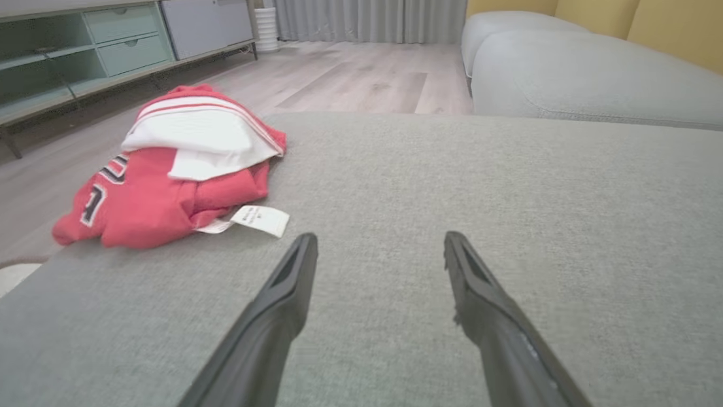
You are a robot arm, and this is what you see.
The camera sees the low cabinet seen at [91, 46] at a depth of 1514 mm.
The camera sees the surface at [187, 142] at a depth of 261 mm.
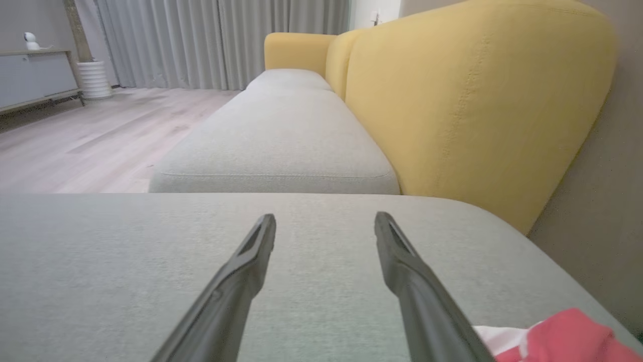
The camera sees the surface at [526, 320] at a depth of 209 mm.
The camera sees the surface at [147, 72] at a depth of 3117 mm.
